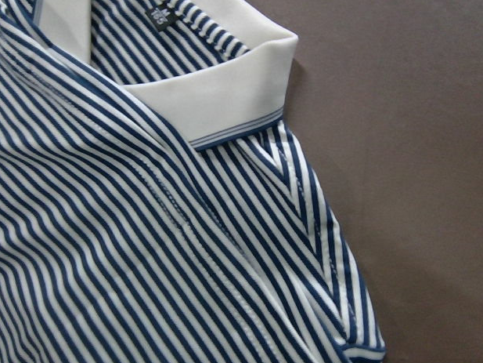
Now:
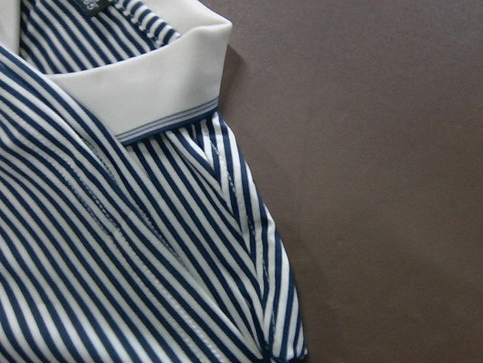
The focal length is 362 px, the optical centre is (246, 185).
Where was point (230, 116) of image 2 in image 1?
[292, 123]
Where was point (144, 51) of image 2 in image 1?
[211, 63]
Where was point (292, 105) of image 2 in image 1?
[353, 113]
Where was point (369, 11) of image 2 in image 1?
[428, 22]
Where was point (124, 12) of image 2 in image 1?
[192, 26]
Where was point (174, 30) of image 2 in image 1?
[241, 43]
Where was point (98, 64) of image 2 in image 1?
[165, 75]
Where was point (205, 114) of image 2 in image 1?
[272, 122]
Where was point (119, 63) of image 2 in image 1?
[190, 74]
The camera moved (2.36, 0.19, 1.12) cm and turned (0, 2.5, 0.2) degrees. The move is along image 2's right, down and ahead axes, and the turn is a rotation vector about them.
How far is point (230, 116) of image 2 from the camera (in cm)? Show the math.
In image 1: (292, 123)
Lens distortion: small
Without the rotation = (292, 123) rotated by (0, -2.5, -0.2) degrees = (276, 123)
Parallax in x = 276 − 230 = 46 px
Pixels from centre = 276 − 246 = 30 px
Depth = (focal length × move right − pixels from centre × move ahead) ÷ parallax = (362 × 2.36 − 30 × 1.12) ÷ 46 = (854.32 − 33.6) ÷ 46 = 820.72 ÷ 46 = 17.8 cm
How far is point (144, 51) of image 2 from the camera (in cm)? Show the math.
In image 1: (211, 63)
Lens distortion: small
Without the rotation = (211, 63) rotated by (0, -2.5, -0.2) degrees = (195, 63)
Parallax in x = 195 − 144 = 51 px
Pixels from centre = 195 − 246 = -51 px
Depth = (focal length × move right − pixels from centre × move ahead) ÷ parallax = (362 × 2.36 − (-51) × 1.12) ÷ 51 = (854.32 − (-57.12)) ÷ 51 = 911.44 ÷ 51 = 17.9 cm
